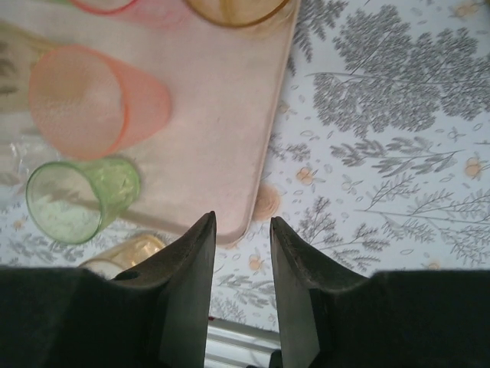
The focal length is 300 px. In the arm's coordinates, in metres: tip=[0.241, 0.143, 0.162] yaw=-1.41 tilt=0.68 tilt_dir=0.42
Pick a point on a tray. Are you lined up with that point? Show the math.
Tray: pixel (200, 166)
Spot straight below the gripper: (277, 169)
Error right in the image ≈ -0.077 m
Error up in the image ≈ 0.000 m
Image right, in the arm's axes = (cos(yaw), sin(yaw)) = (cos(-1.41), sin(-1.41)) = (0.160, -0.987)
Image up, in the arm's axes = (-sin(yaw), cos(yaw)) = (0.987, 0.160)
Move = error right * image right + error up * image up = -0.077 * (0.160, -0.987) + 0.000 * (0.987, 0.160) = (-0.012, 0.076) m
Goal = tip + move = (0.241, 0.143) + (-0.012, 0.076) = (0.229, 0.219) m
Length of the move = sqrt((-0.012)^2 + 0.076^2) = 0.077 m
Lined up (within 0.02 m)? 0.077 >= 0.02, so no
